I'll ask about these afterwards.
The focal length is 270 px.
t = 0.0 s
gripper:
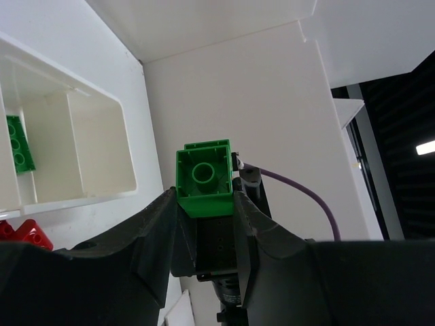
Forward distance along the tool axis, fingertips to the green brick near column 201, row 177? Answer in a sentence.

The remaining forward travel before the fingers are even with the green brick near column 201, row 177 is 1.9 cm.

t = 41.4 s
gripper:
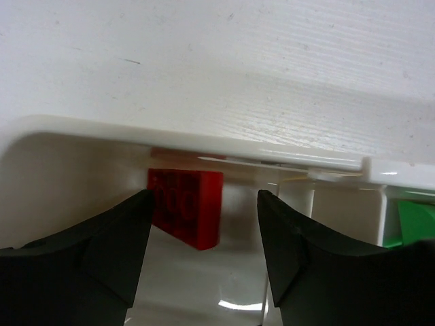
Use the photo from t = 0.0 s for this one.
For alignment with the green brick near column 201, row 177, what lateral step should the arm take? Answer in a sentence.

The lateral shift required before the jaws line up with the green brick near column 201, row 177 is 0.5 cm to the left.

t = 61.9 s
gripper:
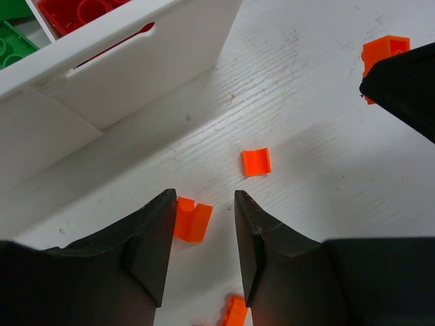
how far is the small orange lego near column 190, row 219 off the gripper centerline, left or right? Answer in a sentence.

Compared with the fingertips, the small orange lego near column 190, row 219 sits off to the side by 1.1 cm to the left.

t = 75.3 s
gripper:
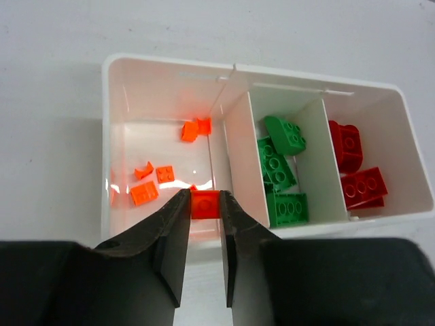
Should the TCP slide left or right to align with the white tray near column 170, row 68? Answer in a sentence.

The side of the gripper that the white tray near column 170, row 68 is on is the left.

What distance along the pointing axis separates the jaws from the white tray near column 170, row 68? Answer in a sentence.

Along where the gripper points, the separation between its tips and the white tray near column 170, row 68 is 11.0 cm.

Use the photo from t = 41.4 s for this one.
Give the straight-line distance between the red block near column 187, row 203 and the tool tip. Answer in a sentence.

Distance from the claw tips to the red block near column 187, row 203 is estimated at 2.6 cm.

